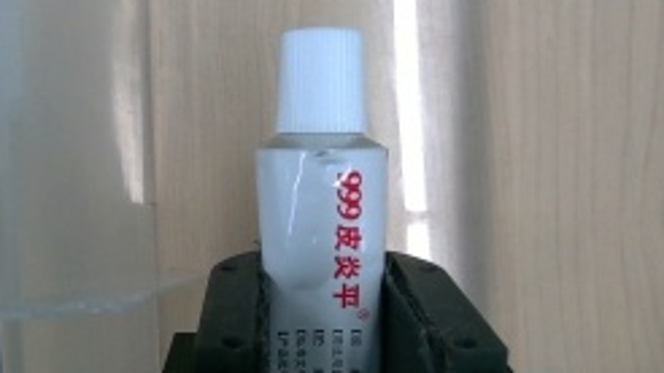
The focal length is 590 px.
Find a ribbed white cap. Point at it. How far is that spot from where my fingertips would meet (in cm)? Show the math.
Where the fingertips would meet: pixel (317, 309), depth ≈ 11.2 cm
Ribbed white cap: pixel (322, 52), depth ≈ 9.4 cm
Ahead = object depth − fingertip depth = 9.4 − 11.2 = -1.8 cm
Right of the fingertips ≈ -0.1 cm
Down from the fingertips ≈ -4.3 cm
Distance = √(ahead² + right² + down²) = √((-1.8)² + (-0.1)² + (-4.3)²) = 4.7 cm
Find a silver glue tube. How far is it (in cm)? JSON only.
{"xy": [322, 163], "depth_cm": 9.1}
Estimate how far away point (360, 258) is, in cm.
9.4
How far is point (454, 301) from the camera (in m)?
0.09
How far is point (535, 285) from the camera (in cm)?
16.9
